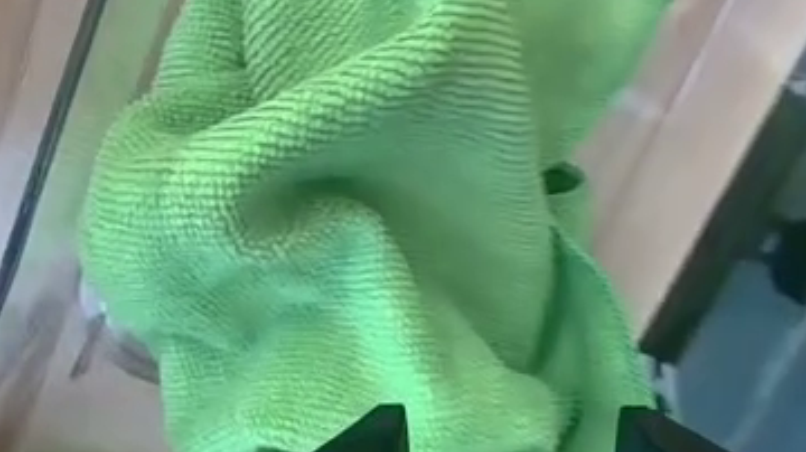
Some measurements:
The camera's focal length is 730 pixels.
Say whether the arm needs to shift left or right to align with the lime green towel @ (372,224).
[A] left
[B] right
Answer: [A] left
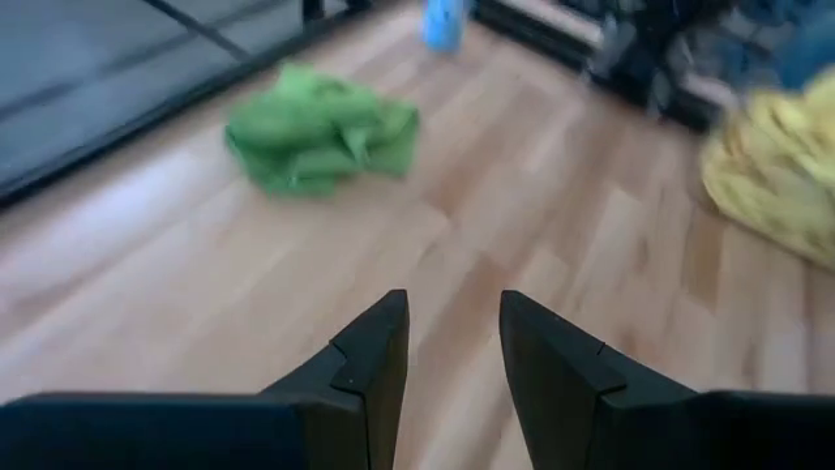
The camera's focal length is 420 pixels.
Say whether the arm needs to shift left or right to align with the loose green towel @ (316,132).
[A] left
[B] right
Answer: [A] left
